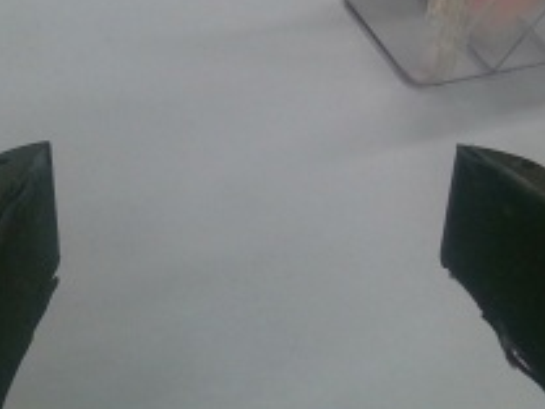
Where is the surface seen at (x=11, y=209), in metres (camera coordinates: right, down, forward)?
(-0.036, 0.001, 0.074)

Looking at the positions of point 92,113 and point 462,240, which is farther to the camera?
point 92,113

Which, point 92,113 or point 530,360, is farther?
point 92,113

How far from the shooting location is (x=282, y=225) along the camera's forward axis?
176mm

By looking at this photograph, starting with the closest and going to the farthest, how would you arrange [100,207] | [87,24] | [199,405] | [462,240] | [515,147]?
[462,240], [199,405], [100,207], [87,24], [515,147]

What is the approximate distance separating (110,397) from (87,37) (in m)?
0.126

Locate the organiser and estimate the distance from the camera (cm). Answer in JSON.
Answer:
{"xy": [538, 3], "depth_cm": 21.7}

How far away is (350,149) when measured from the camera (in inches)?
7.96

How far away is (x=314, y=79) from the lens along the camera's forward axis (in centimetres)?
21.7

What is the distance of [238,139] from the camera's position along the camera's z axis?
0.621 ft

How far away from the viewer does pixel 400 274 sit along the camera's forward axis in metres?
0.179

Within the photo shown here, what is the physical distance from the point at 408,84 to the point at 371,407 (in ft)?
0.428

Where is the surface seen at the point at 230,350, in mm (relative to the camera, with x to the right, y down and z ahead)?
(-11, 38, 149)

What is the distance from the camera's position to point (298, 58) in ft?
0.728

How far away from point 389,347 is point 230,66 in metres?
0.111

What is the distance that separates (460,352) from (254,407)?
2.51 inches

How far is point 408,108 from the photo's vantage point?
224mm

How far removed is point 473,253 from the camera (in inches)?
3.90
